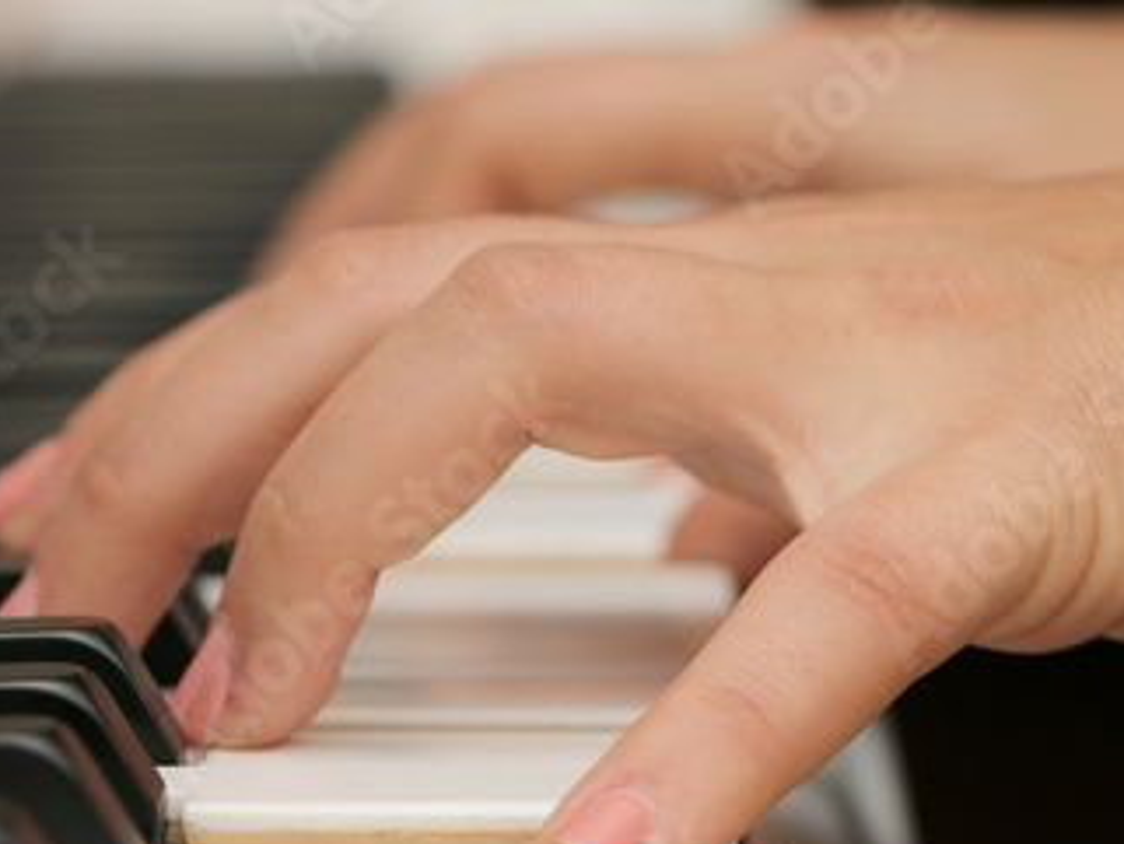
[request] what depth is the white piano key at (x=383, y=793) at
[reply] Depth: 0.278 meters.
